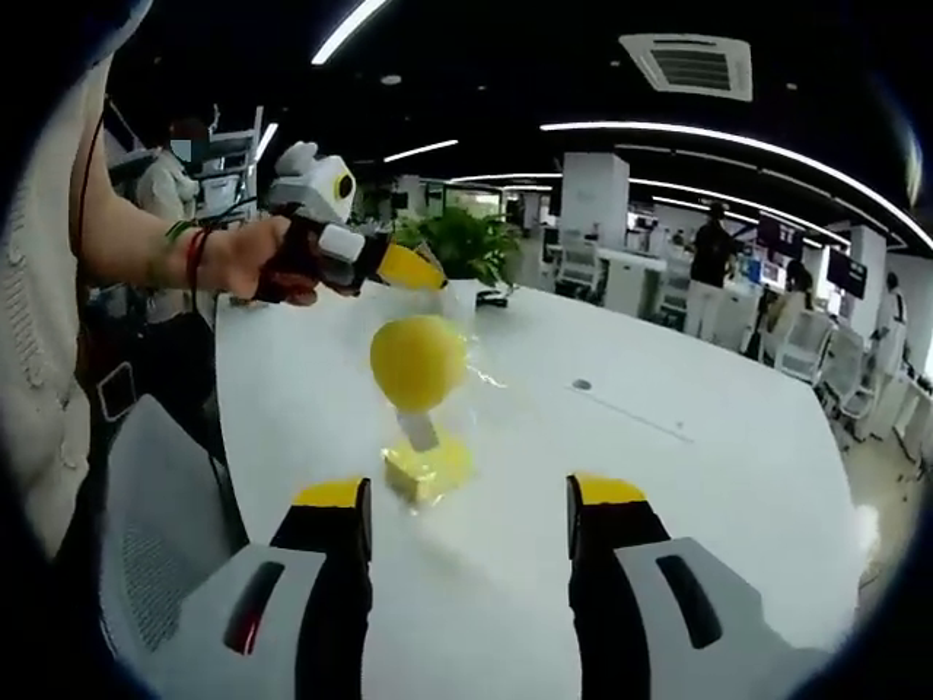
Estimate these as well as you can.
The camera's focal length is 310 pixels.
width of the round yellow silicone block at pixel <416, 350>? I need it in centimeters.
7.9 centimeters
